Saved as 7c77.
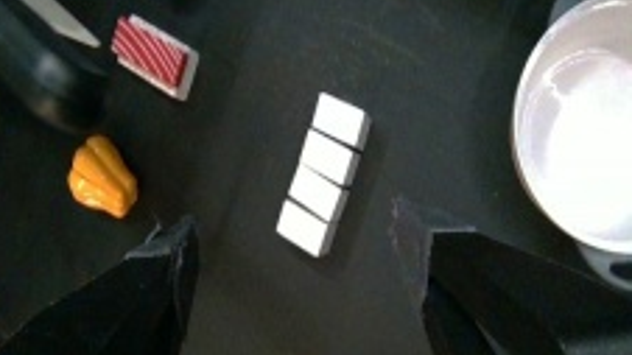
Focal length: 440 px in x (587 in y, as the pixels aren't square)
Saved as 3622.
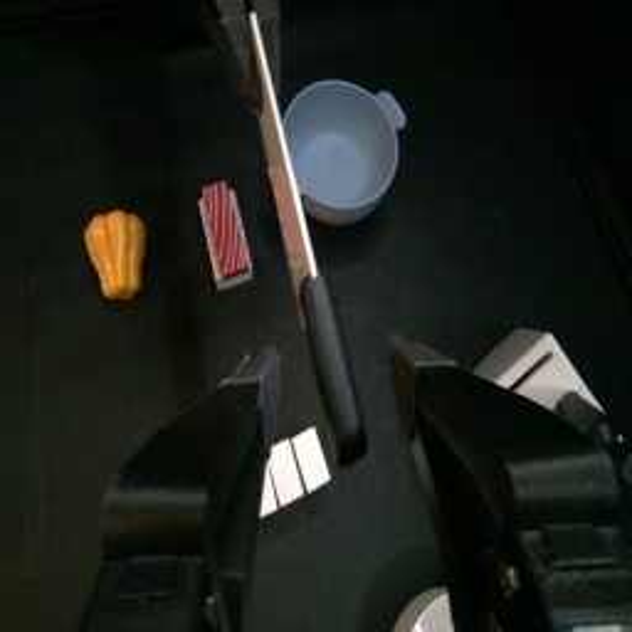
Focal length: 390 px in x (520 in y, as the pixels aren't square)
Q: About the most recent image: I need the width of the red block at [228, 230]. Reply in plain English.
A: The physical width of the red block at [228, 230] comes out to 0.044m.
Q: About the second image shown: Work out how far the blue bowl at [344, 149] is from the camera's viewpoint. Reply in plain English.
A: The blue bowl at [344, 149] is at a depth of 0.521m.
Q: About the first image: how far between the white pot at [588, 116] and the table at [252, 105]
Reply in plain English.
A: A straight line from the white pot at [588, 116] to the table at [252, 105] would be 0.284m long.
